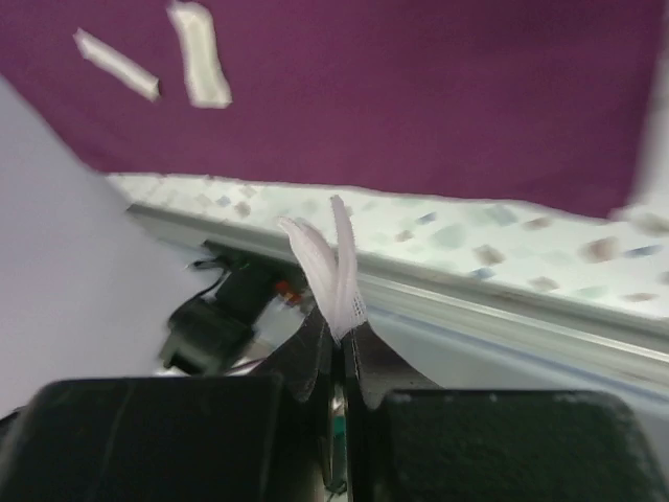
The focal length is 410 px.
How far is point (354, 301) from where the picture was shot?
12.9 cm

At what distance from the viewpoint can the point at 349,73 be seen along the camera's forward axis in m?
0.205

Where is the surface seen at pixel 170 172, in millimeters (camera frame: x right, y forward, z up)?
(-177, 421, 88)

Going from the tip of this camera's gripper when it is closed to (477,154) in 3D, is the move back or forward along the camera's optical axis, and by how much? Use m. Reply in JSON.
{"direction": "forward", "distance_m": 0.054}

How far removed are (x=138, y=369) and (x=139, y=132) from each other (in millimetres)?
499

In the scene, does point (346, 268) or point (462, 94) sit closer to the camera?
point (346, 268)

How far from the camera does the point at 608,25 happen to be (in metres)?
0.134

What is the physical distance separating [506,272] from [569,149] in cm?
11.7

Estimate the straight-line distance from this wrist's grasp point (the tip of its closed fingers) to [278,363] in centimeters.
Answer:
6.4

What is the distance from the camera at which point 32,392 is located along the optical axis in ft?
1.964

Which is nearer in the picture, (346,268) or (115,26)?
(346,268)

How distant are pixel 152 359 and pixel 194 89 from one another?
0.616 metres

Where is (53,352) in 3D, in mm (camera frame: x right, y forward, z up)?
(-435, 611, -144)

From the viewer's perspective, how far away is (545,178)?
0.633ft

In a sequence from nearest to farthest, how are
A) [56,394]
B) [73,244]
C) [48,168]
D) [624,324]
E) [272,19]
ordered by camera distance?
[56,394]
[272,19]
[624,324]
[48,168]
[73,244]

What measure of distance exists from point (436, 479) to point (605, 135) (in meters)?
0.178

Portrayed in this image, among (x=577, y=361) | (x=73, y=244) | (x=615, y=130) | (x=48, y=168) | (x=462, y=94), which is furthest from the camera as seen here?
(x=73, y=244)

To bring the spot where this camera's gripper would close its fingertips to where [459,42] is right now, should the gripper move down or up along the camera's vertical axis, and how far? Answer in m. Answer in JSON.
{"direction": "up", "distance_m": 0.104}

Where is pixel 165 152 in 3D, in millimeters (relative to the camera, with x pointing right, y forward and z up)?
(-169, 390, 100)

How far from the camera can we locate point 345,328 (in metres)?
0.111

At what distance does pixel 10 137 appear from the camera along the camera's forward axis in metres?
0.520

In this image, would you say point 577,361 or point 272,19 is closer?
point 272,19

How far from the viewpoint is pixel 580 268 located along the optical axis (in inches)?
9.31

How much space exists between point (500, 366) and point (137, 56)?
0.401m

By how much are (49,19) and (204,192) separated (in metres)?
0.186

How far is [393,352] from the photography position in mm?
94

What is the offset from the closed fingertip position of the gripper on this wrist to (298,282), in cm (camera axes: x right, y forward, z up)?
(-5.1, 34.3, -1.2)
